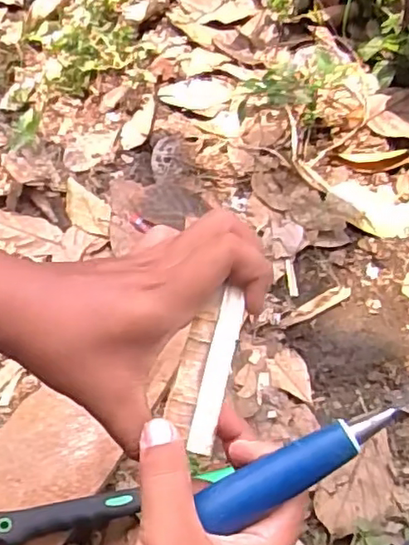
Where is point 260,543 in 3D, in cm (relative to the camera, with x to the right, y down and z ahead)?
(2.6, 12.6, 28.8)

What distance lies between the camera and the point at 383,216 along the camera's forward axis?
813mm

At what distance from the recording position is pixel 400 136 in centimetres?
86.6

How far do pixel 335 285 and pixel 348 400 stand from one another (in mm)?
147

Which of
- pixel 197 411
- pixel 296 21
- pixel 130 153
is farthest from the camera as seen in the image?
pixel 296 21

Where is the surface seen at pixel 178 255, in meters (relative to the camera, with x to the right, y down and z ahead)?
(-0.014, -0.009, 0.339)

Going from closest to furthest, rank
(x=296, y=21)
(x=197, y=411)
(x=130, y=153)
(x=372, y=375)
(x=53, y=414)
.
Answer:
1. (x=197, y=411)
2. (x=53, y=414)
3. (x=372, y=375)
4. (x=130, y=153)
5. (x=296, y=21)

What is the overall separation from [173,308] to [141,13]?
77.6cm

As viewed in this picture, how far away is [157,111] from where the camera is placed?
896mm

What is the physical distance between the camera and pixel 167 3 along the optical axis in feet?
3.264

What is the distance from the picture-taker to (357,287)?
2.473 feet

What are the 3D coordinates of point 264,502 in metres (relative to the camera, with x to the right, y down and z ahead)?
(0.028, 0.110, 0.296)

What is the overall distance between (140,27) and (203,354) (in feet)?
2.511

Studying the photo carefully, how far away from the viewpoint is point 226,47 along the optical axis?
972 millimetres

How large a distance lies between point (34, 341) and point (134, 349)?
5.0 cm

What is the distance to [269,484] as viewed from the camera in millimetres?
297

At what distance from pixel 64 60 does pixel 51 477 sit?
59.2cm

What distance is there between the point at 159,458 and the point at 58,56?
0.742 meters

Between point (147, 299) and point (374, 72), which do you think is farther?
point (374, 72)

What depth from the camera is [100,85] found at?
91.4cm

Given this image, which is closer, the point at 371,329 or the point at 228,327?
the point at 228,327

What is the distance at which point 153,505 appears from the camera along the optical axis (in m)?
0.279
